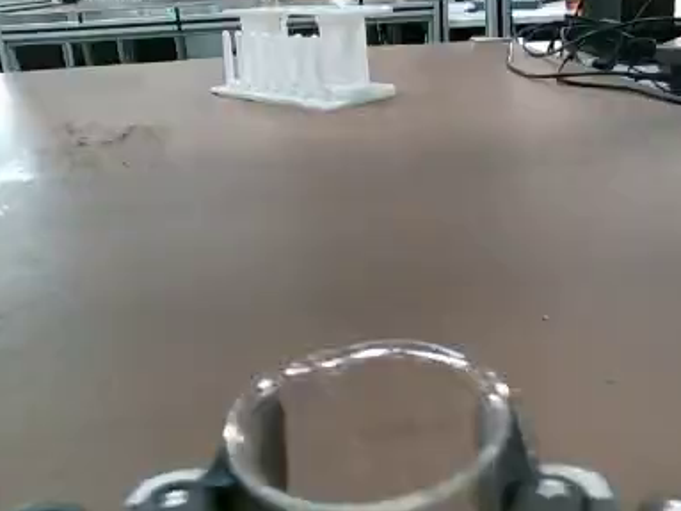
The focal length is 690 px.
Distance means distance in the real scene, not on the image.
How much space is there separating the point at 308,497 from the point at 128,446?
7.7cm

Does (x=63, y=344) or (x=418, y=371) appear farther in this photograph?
(x=63, y=344)

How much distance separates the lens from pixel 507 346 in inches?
9.66

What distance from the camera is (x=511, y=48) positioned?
1.080 m

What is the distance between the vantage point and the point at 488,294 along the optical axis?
28.4 centimetres

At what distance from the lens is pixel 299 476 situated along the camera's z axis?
159mm

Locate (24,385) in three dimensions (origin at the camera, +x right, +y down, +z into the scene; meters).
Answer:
(-0.108, 0.044, 0.255)

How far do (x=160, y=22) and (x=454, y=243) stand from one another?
163.2 centimetres

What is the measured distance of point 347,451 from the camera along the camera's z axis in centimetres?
16.3

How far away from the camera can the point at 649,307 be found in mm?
261

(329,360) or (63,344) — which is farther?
(63,344)

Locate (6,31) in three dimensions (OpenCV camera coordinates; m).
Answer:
(-0.832, -0.565, 1.789)

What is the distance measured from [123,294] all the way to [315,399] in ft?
0.604

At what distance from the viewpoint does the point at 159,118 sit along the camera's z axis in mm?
724

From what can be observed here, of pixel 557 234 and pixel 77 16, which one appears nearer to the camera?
pixel 557 234

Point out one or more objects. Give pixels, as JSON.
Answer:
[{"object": "tiny clear glass beaker", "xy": [365, 403]}]

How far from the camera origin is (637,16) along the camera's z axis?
0.909 metres

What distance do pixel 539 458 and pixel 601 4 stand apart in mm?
1026
